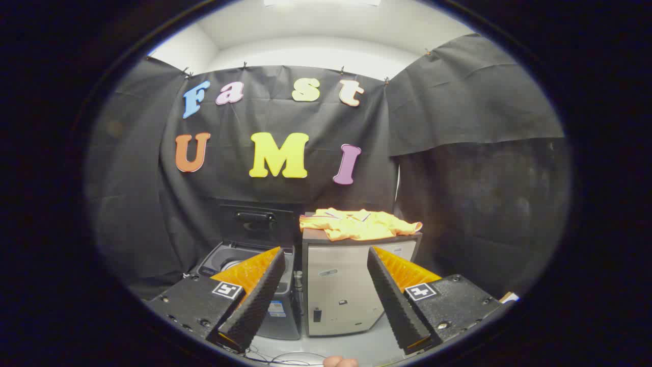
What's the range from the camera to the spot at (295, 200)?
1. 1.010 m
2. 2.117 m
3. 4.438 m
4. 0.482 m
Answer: 1
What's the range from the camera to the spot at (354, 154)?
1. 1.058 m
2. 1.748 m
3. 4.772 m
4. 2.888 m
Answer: 1
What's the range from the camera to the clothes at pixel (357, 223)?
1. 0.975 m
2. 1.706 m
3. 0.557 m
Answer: 3
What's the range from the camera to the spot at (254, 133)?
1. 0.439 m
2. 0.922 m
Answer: 2
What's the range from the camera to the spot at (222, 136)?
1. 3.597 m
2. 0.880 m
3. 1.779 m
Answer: 2
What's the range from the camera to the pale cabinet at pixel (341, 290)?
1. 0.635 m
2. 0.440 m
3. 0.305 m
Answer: 2
